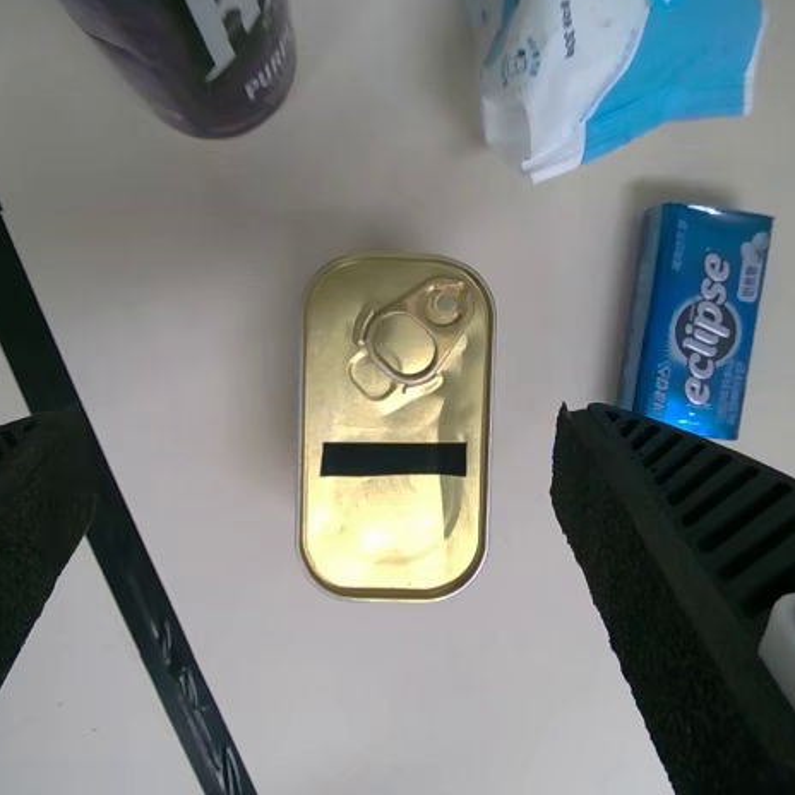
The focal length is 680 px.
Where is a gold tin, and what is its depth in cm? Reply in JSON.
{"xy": [394, 415], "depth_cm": 18.5}
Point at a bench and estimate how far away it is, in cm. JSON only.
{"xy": [208, 487], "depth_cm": 24.3}
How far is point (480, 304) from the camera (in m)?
0.19
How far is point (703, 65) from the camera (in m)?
0.21
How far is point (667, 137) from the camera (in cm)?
24.1
